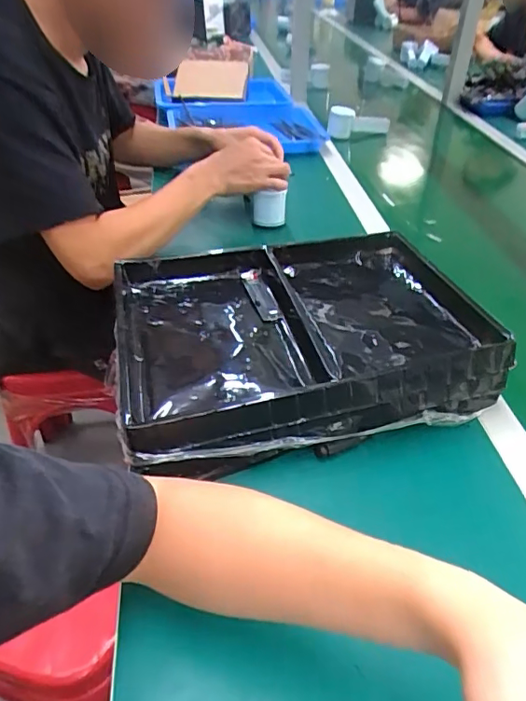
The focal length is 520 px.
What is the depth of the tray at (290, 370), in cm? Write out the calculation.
Edge pixels: (117, 388), (516, 342)
Physical size ≈ 44.3 cm
Size in the image = √((516 - 117)² + (388 - 342)²) = 402 px
Depth = focal length × physical size / size in the image = 520 × 44.3 / 402 = 57.3 cm
